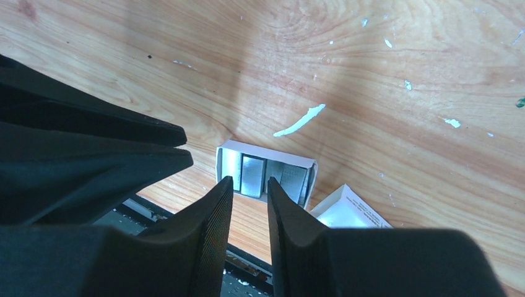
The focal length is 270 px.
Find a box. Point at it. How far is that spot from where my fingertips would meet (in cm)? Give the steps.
Where the fingertips would meet: at (249, 182), depth: about 14.9 cm
Box: at (245, 160), depth: about 15.3 cm
Ahead = object depth - fingertip depth = 15.3 - 14.9 = 0.4 cm
Right of the fingertips: about -0.2 cm
Down from the fingertips: about -1.2 cm
Distance = sqrt(ahead^2 + right^2 + down^2) = sqrt(0.4^2 + (-0.2)^2 + (-1.2)^2) = 1.3 cm
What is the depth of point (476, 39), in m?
0.11
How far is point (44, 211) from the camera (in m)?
0.10
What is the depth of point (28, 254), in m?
0.03
